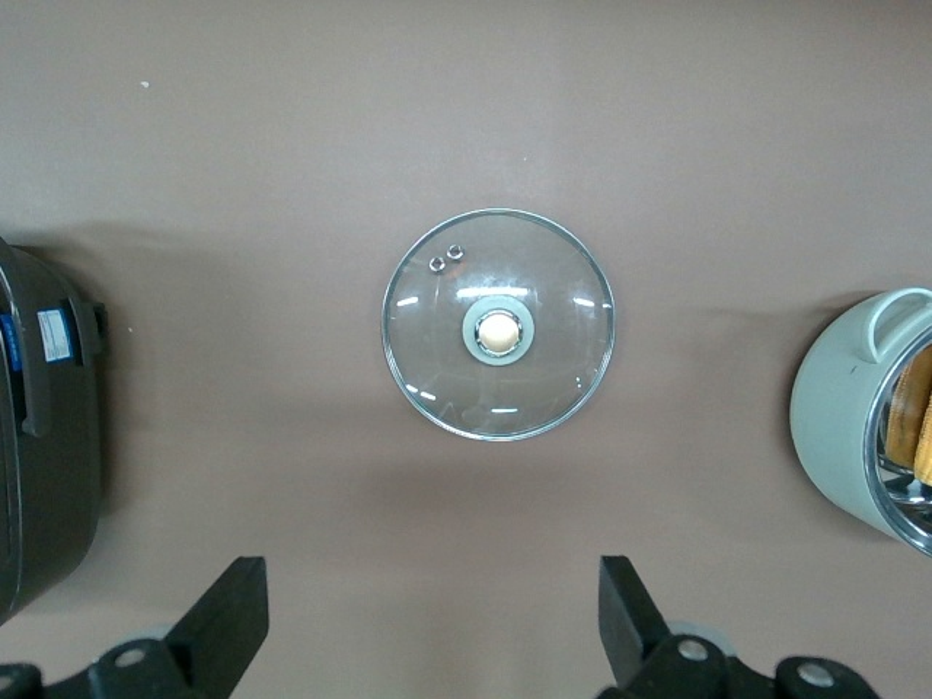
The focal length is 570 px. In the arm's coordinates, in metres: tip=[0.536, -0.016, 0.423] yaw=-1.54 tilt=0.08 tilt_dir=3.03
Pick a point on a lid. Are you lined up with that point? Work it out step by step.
Lid: pixel (497, 322)
Where the gripper would land: (465, 345)
Error right in the image ≈ 0.033 m
Error up in the image ≈ 0.024 m
Image right, in the arm's axes = (cos(yaw), sin(yaw)) = (cos(-1.54), sin(-1.54)) = (0.031, -1.000)
Image up, in the arm's axes = (-sin(yaw), cos(yaw)) = (1.000, 0.031)
Move = error right * image right + error up * image up = 0.033 * (0.031, -1.000) + 0.024 * (1.000, 0.031) = (0.025, -0.032) m
Target = tip + move = (0.536, -0.016) + (0.025, -0.032) = (0.561, -0.048) m
Length of the move = sqrt(0.025^2 + (-0.032)^2) = 0.041 m
Lined up (within 0.02 m)? 0.041 >= 0.02, so no
